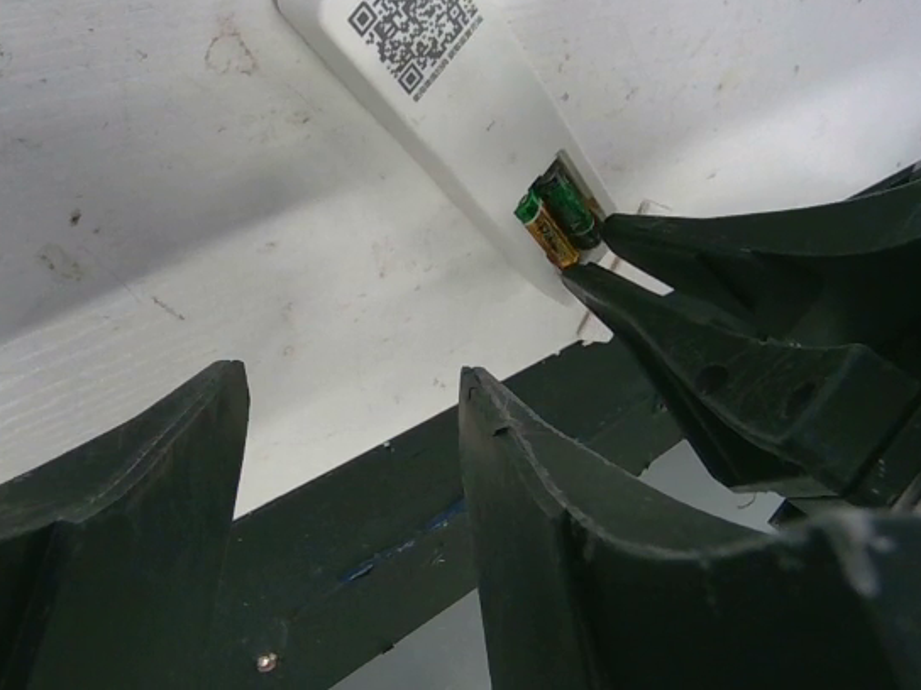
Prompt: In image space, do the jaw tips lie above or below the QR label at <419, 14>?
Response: below

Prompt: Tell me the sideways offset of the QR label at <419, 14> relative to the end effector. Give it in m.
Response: 0.013 m to the right

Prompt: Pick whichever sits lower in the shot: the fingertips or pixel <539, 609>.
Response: pixel <539, 609>

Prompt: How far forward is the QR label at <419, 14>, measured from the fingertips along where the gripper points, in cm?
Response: 6.6 cm

